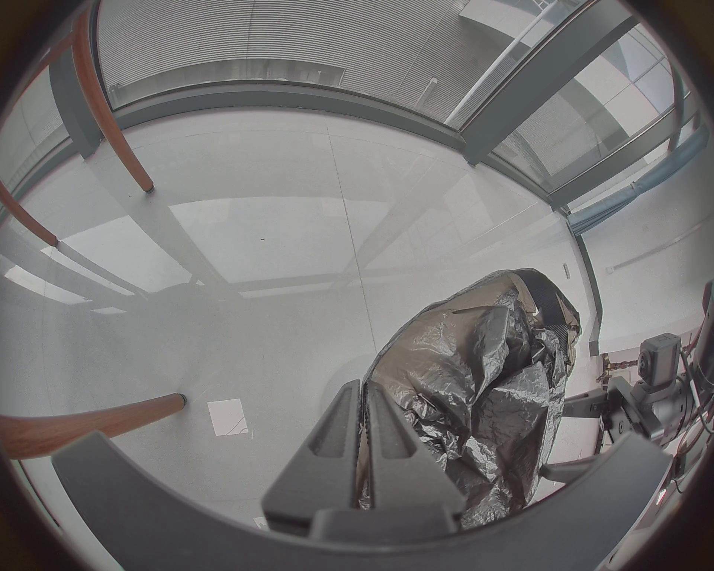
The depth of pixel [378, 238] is 41.1 cm.
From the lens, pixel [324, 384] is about 29.5 cm away.
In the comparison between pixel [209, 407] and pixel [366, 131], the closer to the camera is pixel [209, 407].
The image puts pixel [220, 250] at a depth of 29.3 cm.
